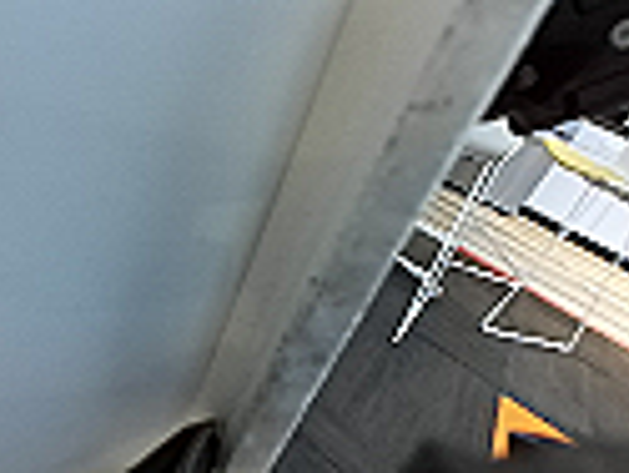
> how far pixel <601, 208> from pixel <369, 445>
(Unit: m)
~3.21 m
> If I'm looking through this camera, how far away is pixel <601, 208>, in m?
~3.68 m
> What is the direct line distance between pixel <430, 374> and pixel <480, 249>, in m?
~1.36 m
> Can you measure pixel <611, 405> to pixel <601, 324>, in m?
~0.75 m
